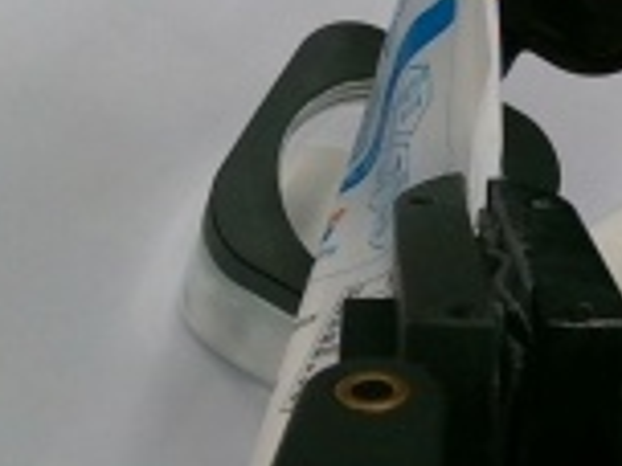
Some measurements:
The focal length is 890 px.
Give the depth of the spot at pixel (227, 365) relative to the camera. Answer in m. ~0.266 m
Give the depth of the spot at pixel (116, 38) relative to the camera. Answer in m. ~0.299 m
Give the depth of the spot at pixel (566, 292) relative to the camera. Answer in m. ~0.085 m
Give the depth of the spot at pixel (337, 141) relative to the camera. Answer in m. ~0.214 m
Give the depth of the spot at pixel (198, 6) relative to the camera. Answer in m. ~0.310 m
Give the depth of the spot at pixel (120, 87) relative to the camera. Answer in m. ~0.292 m
